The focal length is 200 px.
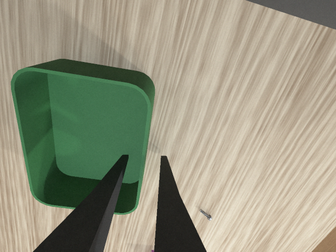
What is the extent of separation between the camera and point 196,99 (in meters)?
0.17

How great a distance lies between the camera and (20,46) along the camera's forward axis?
0.15 metres

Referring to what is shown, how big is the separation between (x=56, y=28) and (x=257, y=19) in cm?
14.6

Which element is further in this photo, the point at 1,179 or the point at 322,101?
the point at 1,179

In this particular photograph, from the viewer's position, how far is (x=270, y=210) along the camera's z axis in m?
0.22

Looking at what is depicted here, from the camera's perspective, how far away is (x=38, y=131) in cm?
15.6

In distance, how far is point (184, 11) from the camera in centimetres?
13.9

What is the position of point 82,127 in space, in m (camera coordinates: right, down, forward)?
(-0.077, 0.001, 0.177)

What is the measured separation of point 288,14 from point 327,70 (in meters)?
0.06

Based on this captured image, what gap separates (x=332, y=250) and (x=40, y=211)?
2.08 metres

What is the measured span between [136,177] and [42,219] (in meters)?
0.14

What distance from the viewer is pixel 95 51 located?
151mm

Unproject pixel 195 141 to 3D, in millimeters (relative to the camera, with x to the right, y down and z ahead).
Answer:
(26, 15, 185)

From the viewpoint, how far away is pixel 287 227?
236 millimetres

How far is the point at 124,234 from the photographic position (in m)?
0.24

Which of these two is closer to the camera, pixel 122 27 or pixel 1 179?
pixel 122 27

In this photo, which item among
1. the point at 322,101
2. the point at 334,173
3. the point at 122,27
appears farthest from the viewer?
the point at 334,173
